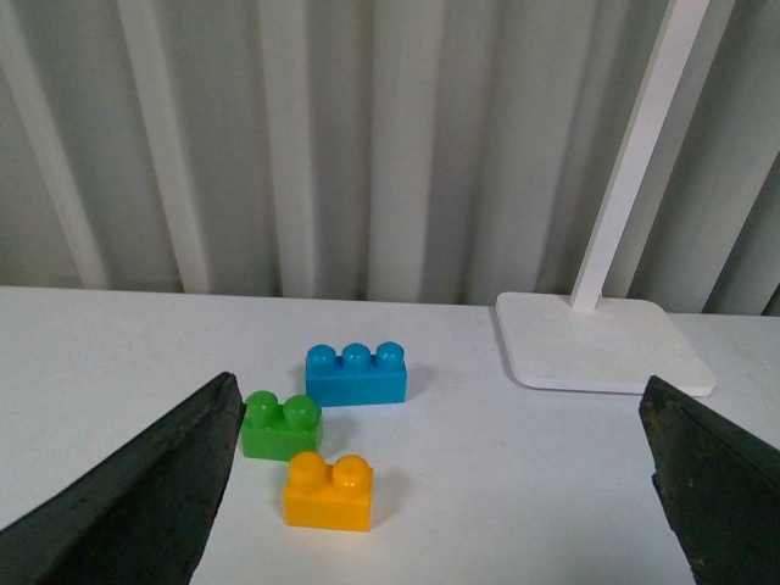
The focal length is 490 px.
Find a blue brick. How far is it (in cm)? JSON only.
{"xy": [354, 378], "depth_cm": 45.9}
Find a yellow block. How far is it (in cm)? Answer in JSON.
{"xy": [326, 496], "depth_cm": 35.0}
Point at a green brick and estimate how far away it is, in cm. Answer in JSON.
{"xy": [277, 432], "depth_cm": 39.8}
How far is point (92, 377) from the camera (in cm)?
50.8
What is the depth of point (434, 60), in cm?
52.5
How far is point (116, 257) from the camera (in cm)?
70.0
